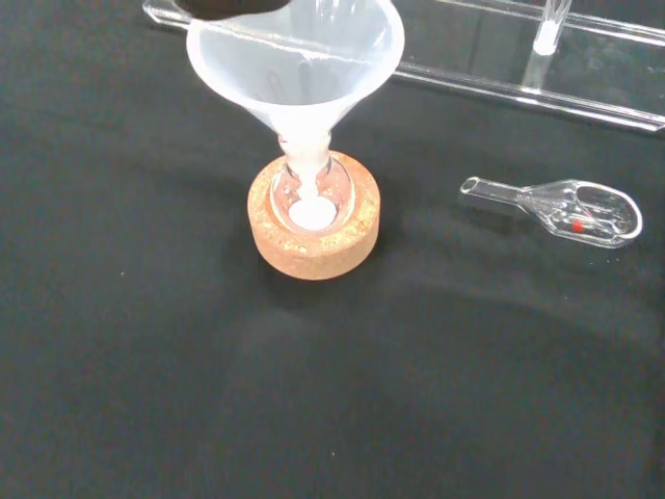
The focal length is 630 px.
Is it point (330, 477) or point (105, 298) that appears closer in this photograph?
point (330, 477)

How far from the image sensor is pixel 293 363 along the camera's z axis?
0.35 metres

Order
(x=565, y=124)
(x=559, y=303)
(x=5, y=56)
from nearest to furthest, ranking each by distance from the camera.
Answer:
(x=559, y=303) → (x=565, y=124) → (x=5, y=56)

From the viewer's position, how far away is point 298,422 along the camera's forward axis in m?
0.33

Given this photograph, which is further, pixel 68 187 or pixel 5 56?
pixel 5 56

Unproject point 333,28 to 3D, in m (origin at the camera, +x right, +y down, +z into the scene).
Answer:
(-0.001, -0.099, 0.285)

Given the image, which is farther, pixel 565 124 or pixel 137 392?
pixel 565 124

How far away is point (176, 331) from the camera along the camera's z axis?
0.36 metres

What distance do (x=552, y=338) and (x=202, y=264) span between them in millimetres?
208

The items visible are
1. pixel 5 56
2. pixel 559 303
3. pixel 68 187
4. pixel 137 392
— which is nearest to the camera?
pixel 137 392

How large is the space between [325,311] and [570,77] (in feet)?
0.85

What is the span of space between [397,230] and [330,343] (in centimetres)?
8.7

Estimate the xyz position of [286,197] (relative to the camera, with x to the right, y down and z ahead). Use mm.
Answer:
(-29, -31, 367)

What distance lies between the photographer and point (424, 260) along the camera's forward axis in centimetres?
38.6

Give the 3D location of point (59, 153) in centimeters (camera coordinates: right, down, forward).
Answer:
(-18.6, -6.6, 43.2)

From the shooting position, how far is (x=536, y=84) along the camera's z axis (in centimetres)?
46.4

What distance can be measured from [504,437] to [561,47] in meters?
0.31

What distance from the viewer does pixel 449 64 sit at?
47.6cm

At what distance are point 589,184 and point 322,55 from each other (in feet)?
0.63

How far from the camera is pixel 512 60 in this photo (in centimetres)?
47.8

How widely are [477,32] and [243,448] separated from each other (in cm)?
35.4

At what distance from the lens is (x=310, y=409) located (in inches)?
13.30

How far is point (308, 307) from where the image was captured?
36.9cm
